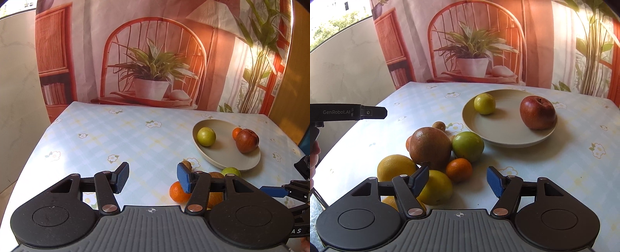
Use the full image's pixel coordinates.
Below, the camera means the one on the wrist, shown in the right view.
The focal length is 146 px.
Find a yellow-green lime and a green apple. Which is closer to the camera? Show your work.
Yellow-green lime: pixel (484, 103), depth ≈ 28.7 cm
Green apple: pixel (468, 146), depth ≈ 20.0 cm
Comparison: 20.0 < 28.7
Closer: green apple
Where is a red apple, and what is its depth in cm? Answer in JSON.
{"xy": [538, 112], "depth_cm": 21.0}
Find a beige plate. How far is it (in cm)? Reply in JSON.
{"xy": [503, 134], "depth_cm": 25.5}
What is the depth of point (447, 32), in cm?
47.7
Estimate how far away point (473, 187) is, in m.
0.19
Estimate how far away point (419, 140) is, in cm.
19.3
